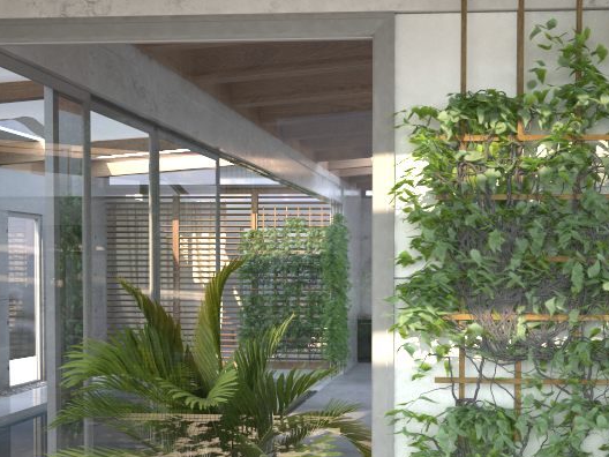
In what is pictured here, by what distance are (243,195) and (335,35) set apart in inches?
26.8

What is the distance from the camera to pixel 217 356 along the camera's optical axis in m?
3.88

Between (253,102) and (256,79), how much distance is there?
86 millimetres

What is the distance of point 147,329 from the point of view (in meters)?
3.93

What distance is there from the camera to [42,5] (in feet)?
13.1

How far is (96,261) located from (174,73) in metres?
0.77

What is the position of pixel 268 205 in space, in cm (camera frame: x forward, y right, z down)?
(387, -13, -8)

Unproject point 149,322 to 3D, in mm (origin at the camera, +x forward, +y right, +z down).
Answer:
(3932, -588, 360)

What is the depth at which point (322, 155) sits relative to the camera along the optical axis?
3.84 metres

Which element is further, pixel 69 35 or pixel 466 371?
pixel 69 35

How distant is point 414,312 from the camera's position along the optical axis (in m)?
3.58

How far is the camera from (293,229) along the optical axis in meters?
3.85

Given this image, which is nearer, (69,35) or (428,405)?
(428,405)

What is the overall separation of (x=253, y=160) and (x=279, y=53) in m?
0.41

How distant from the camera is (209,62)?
3.93 metres

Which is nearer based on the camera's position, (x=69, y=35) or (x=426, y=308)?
(x=426, y=308)

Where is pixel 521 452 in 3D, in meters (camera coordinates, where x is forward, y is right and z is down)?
(3.53, 0.77, 0.79)

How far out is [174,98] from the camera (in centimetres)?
395

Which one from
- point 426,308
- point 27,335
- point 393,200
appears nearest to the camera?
point 426,308

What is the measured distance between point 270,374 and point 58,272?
907 millimetres

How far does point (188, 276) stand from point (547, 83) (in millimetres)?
1509

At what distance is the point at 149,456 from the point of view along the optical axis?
12.8ft

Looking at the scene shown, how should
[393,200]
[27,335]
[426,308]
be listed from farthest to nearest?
[27,335]
[393,200]
[426,308]
